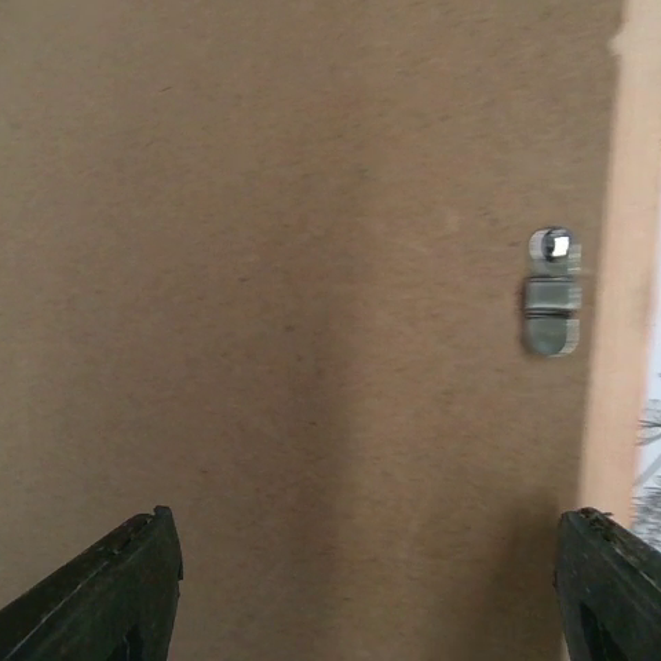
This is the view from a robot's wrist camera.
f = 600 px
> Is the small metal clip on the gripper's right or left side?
Right
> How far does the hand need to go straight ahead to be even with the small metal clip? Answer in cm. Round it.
3 centimetres
